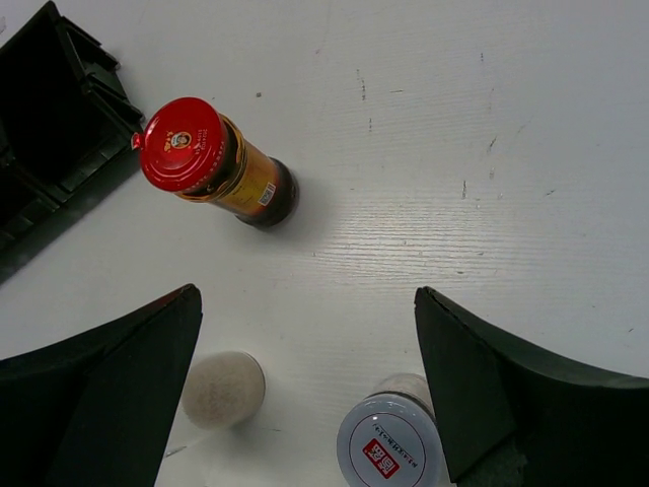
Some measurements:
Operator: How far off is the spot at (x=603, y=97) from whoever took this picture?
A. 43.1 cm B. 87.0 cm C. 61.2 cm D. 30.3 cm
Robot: D
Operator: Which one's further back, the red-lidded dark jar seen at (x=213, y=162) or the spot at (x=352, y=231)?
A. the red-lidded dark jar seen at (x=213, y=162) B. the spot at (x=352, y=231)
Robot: B
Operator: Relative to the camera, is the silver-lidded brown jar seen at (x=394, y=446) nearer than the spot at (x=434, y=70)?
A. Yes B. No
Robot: A
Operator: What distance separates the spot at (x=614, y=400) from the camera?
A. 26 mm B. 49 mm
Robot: B
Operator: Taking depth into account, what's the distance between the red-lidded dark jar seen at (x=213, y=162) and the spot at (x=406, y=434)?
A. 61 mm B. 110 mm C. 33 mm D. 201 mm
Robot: D
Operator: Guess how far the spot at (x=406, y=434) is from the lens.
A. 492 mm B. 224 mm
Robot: B
